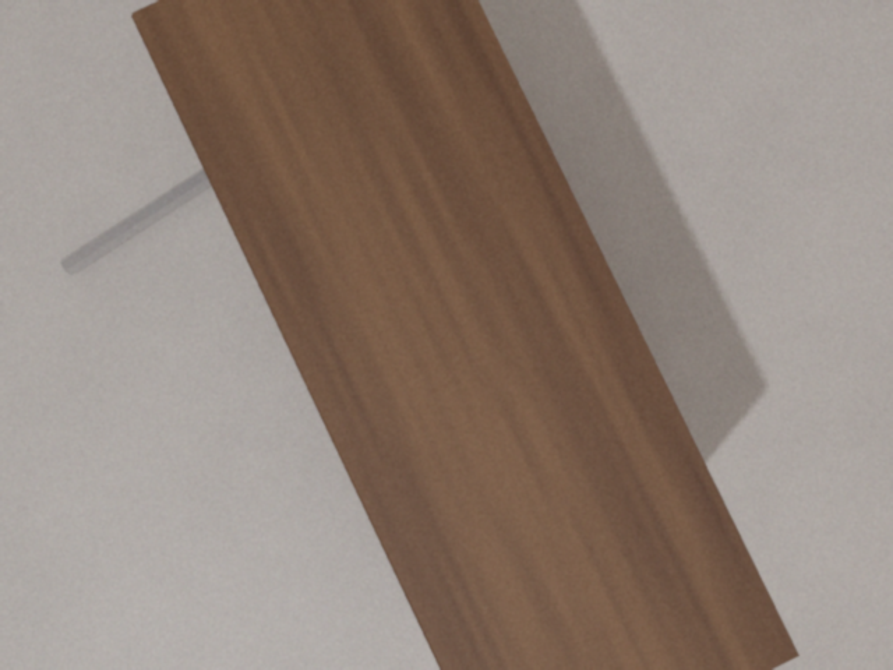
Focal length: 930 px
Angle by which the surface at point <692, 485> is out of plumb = 90 deg
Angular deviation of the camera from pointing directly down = 3 deg
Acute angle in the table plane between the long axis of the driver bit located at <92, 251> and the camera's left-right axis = 33 deg
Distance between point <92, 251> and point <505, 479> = 20.0 cm
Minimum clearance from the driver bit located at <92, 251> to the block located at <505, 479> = 1.2 cm
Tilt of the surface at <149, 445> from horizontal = 0 deg
